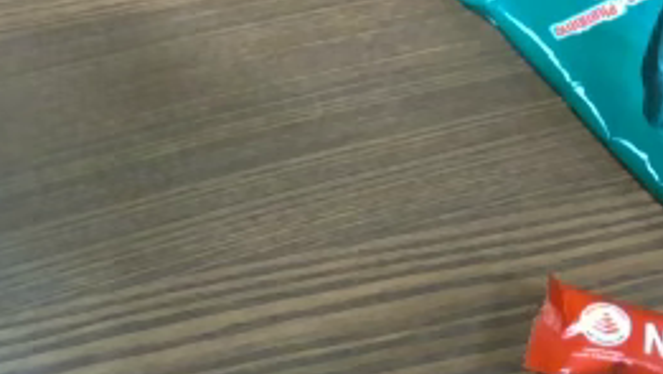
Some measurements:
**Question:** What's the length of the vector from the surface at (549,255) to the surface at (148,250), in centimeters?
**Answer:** About 13.2 centimeters

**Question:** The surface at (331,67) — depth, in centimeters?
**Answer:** About 31.3 centimeters

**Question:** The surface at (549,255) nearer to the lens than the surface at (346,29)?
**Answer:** Yep

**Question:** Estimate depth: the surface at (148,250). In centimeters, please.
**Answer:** About 27.2 centimeters

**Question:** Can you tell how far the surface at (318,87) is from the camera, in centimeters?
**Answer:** About 30.7 centimeters

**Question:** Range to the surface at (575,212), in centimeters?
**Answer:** About 27.8 centimeters

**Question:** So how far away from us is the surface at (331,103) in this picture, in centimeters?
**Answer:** About 30.4 centimeters

